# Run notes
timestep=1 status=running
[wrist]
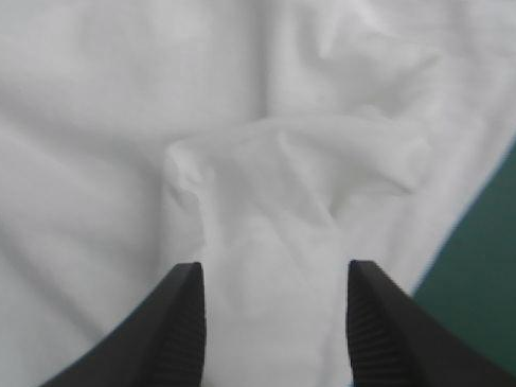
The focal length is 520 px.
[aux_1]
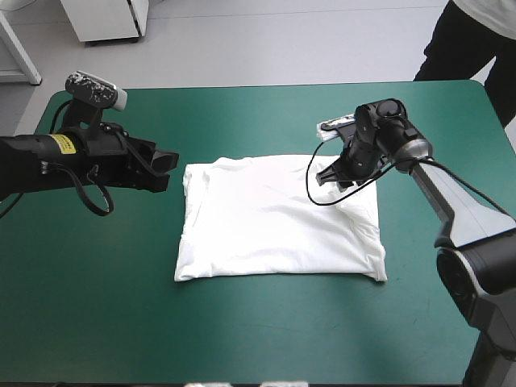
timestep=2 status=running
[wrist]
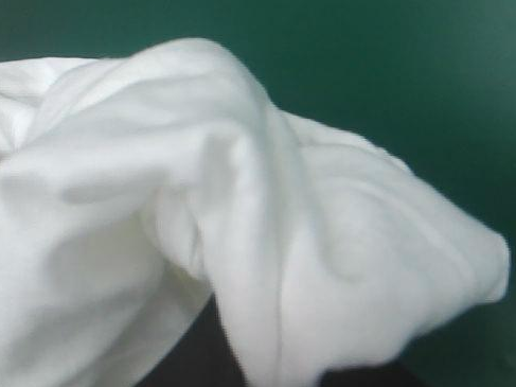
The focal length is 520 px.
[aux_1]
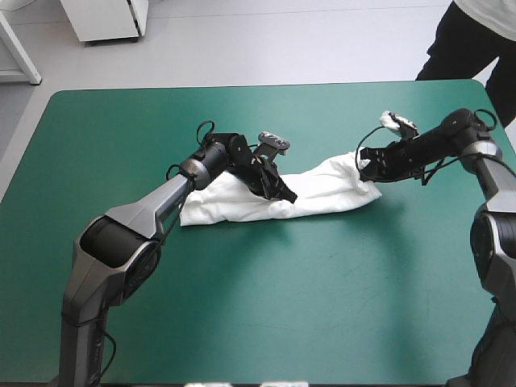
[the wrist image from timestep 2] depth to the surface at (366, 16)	15.2 cm
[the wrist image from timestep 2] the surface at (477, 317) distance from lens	15.0 cm
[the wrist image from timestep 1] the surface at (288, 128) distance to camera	19.1 cm
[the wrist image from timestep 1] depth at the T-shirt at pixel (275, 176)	19.7 cm
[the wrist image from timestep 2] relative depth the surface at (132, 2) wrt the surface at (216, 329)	12.2 cm
